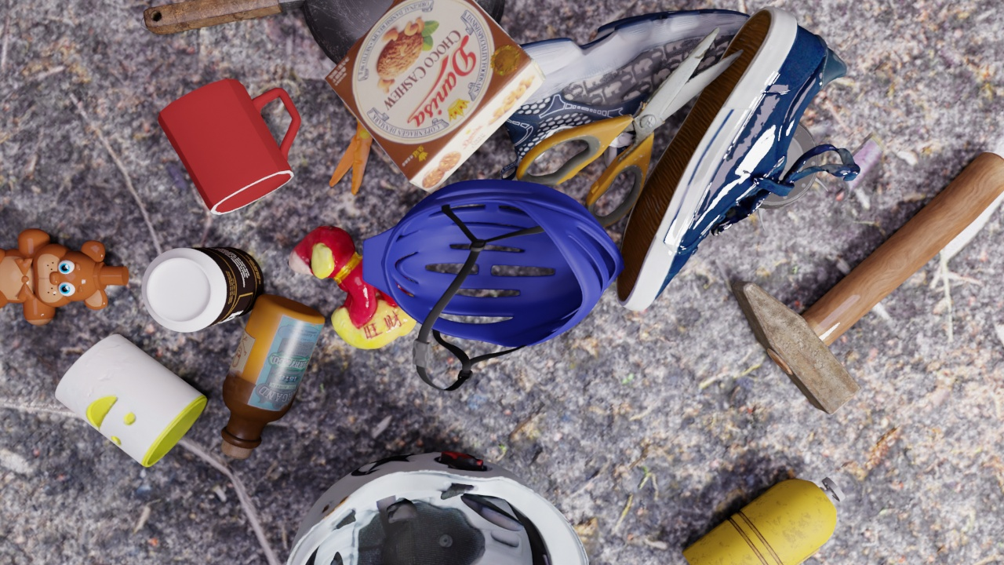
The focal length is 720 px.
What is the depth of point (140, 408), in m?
0.65
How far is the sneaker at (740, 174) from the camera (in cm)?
65.9
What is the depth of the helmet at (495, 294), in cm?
62.4
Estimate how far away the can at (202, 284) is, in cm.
66.3
